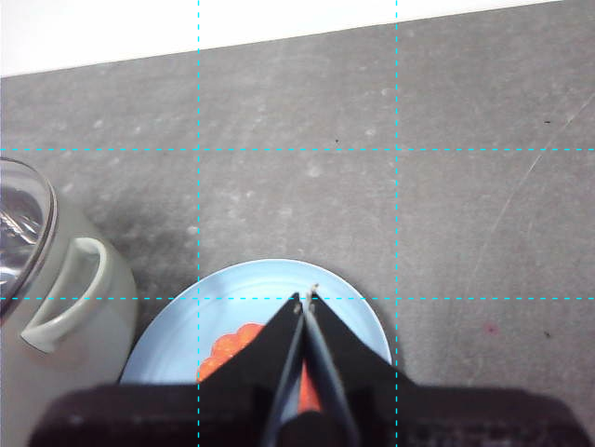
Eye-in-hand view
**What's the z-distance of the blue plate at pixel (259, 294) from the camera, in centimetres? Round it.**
36 cm

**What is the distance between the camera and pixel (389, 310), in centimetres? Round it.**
34 cm

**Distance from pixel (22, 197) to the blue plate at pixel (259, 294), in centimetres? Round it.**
21 cm

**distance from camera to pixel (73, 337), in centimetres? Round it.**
26 cm

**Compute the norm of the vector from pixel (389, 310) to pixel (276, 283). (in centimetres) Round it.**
10 cm

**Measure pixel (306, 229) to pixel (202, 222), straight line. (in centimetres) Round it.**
12 cm

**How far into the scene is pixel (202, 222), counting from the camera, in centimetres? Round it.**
45 cm

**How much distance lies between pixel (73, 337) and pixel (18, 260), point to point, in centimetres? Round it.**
17 cm

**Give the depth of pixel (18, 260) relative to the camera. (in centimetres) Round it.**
38 cm

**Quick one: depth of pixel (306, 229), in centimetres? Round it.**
41 cm

